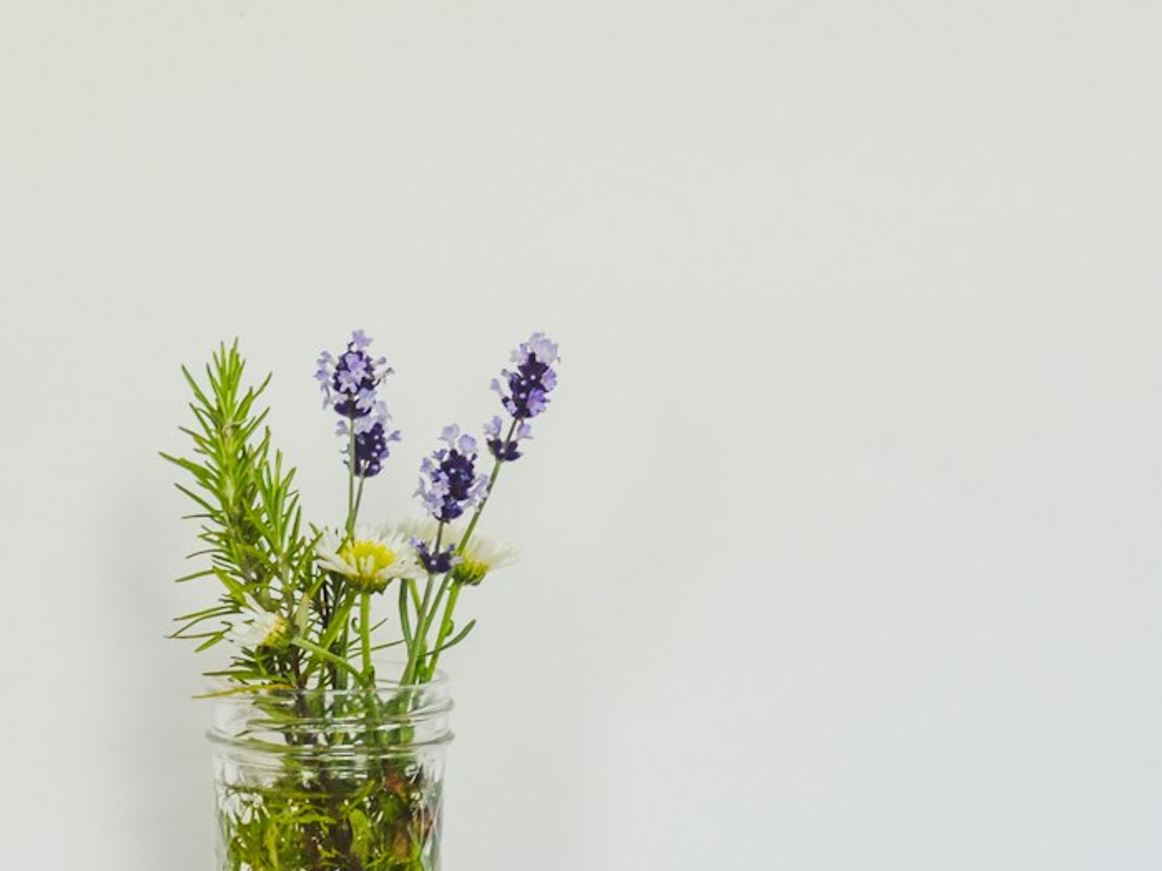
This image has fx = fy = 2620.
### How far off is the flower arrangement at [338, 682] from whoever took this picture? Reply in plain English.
Roughly 77.2cm from the viewpoint.

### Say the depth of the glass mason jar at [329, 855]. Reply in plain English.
Somewhere near 76.0cm.

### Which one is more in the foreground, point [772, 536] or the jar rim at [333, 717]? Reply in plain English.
The jar rim at [333, 717] is in front.

